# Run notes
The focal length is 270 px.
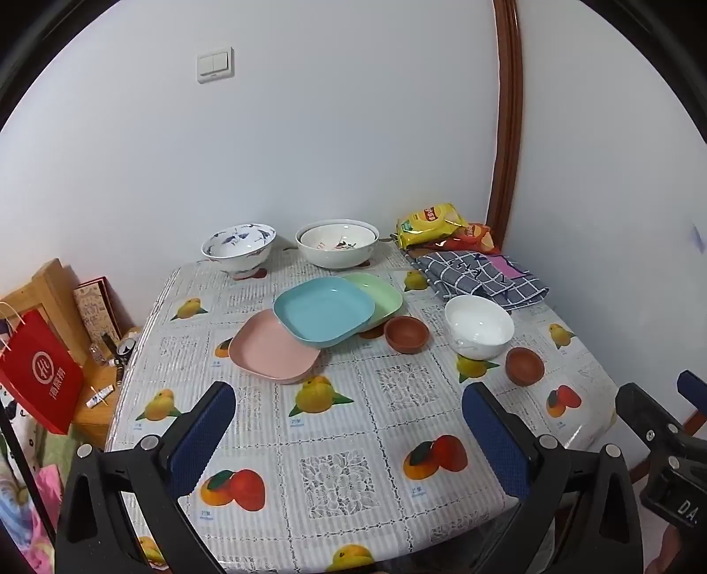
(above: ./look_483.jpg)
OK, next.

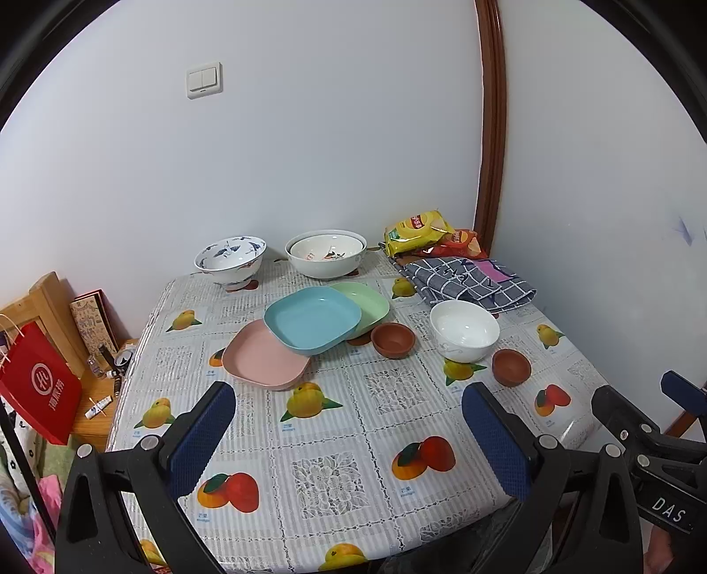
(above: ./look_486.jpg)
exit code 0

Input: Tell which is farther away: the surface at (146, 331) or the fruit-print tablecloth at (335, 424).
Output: the surface at (146, 331)
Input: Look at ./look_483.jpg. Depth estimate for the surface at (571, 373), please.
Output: About 36.0 cm from the camera.
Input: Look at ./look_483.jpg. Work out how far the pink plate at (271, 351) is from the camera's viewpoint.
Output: 41.4 cm or so.
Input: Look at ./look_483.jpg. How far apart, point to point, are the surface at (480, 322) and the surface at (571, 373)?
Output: Just about 21.3 cm.
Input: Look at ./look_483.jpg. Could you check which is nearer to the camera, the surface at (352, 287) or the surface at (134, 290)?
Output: Pretty sure it's the surface at (352, 287).
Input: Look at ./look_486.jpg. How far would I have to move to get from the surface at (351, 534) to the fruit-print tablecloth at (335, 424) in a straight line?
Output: Close to 15.2 cm.
